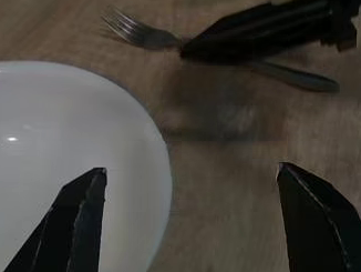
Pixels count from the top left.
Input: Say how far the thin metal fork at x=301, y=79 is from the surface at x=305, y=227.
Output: Somewhere around 21.7 centimeters.
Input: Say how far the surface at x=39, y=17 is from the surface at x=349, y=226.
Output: Somewhere around 30.3 centimeters.
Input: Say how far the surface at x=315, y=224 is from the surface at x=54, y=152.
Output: Somewhere around 17.2 centimeters.
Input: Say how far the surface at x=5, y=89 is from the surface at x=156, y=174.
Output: Somewhere around 9.5 centimeters.
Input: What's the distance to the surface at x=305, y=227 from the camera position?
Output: Looks like 9.3 centimeters.
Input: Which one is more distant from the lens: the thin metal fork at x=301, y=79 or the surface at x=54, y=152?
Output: The more distant is the thin metal fork at x=301, y=79.
